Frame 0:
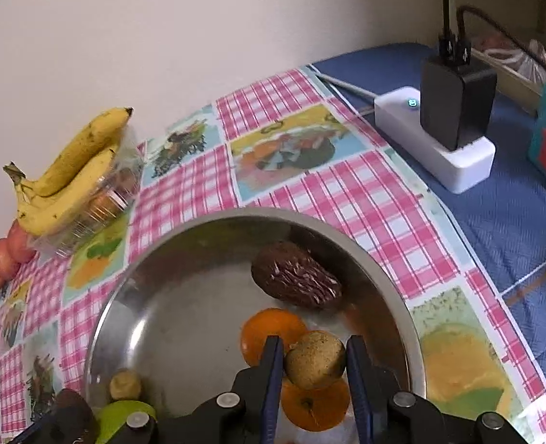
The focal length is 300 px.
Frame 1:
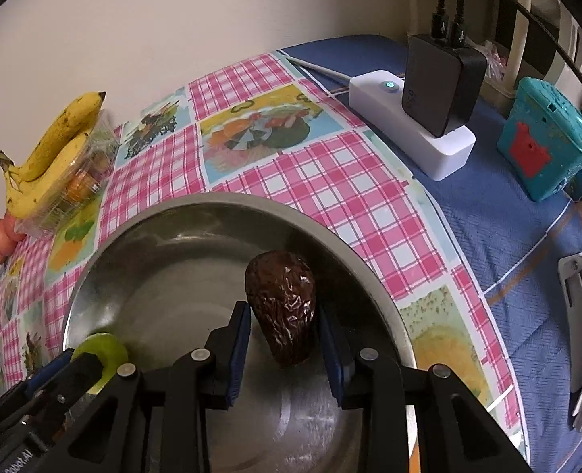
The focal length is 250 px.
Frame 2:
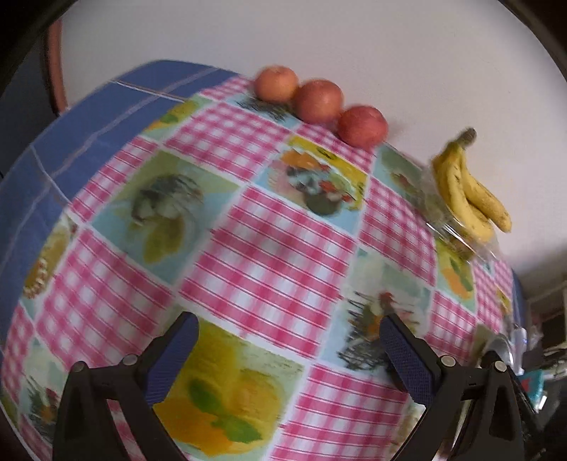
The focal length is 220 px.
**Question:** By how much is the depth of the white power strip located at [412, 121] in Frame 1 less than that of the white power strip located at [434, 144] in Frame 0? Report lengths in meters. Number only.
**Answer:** 0.044

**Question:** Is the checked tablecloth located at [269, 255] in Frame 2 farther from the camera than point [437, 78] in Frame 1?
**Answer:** Yes.

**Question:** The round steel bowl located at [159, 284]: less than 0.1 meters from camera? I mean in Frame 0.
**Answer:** No.

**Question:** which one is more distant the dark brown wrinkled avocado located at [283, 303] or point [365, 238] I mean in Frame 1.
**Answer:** point [365, 238]

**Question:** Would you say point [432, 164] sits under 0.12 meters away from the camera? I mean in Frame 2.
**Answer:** No.

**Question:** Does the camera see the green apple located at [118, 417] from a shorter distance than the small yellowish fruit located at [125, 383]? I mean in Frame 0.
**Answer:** Yes.

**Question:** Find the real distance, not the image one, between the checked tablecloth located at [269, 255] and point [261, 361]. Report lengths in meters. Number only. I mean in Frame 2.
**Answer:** 0.089

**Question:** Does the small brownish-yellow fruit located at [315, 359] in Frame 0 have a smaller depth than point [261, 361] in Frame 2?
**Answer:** Yes.

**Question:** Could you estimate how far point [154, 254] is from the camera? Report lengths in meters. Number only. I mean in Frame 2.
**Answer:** 0.159

